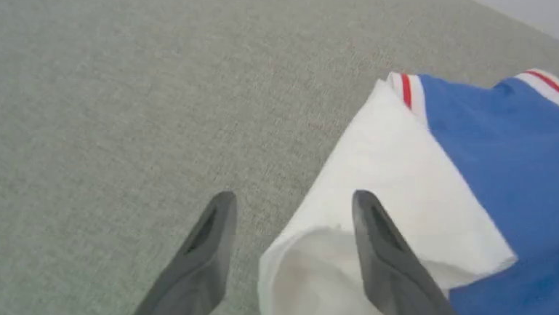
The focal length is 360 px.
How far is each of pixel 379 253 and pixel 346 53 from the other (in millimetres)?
168

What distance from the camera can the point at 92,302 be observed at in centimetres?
13.2

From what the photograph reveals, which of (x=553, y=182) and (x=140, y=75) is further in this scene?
(x=140, y=75)

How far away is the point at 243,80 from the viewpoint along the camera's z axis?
0.197m

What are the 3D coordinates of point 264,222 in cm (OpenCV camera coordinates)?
(-0.7, 2.8, 15.3)

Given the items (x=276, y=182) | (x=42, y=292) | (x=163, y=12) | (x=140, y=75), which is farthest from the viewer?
(x=163, y=12)

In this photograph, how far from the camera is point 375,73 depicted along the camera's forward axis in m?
0.216

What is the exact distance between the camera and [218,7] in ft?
0.775

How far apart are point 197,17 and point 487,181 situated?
188 mm

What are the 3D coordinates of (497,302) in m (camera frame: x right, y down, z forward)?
(0.079, 0.053, 0.125)

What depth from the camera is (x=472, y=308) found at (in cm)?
12.5

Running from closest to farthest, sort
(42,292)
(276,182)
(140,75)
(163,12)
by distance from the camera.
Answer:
(42,292) < (276,182) < (140,75) < (163,12)

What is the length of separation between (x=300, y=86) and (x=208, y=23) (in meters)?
0.073

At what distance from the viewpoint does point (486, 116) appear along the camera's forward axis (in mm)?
182

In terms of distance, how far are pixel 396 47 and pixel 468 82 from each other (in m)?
0.053

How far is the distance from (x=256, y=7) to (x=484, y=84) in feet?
0.528

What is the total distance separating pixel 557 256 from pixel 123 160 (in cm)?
18.4

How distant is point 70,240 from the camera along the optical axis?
0.469 ft

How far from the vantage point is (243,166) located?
0.549 feet

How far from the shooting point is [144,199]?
0.154 meters

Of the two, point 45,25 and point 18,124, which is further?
point 45,25

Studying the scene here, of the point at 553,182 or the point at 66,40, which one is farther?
the point at 66,40

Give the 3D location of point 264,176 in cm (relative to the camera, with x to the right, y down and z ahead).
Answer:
(-0.7, 0.9, 16.5)
